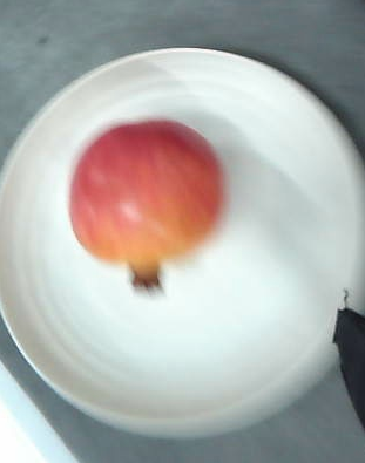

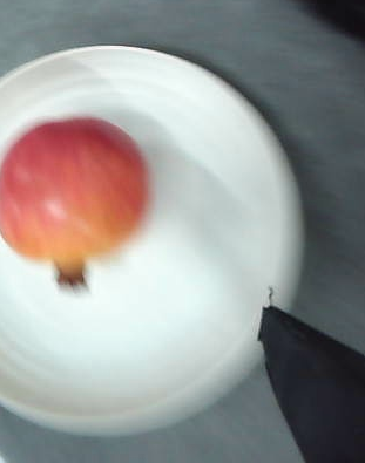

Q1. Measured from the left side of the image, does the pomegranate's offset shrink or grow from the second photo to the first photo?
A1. grow

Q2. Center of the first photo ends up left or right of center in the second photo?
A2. left

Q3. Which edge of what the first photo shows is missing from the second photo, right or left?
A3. left

